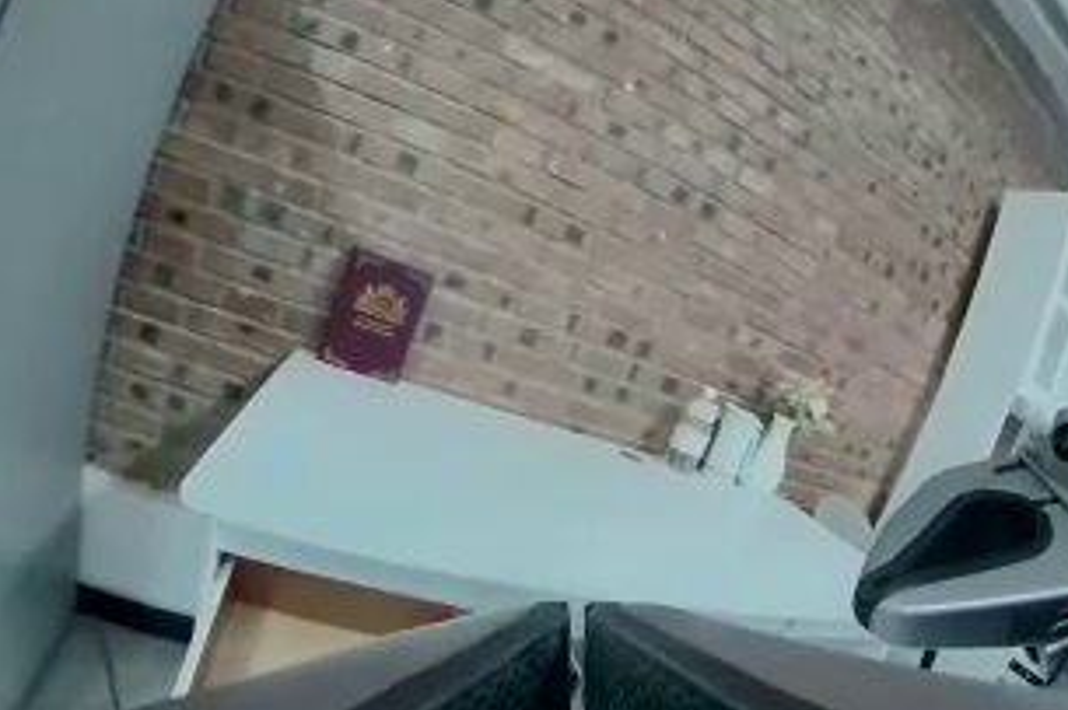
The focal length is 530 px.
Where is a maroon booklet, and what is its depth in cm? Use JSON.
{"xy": [379, 302], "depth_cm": 93.5}
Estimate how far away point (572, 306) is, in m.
1.104
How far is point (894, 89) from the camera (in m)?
1.254
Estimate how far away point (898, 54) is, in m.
1.234
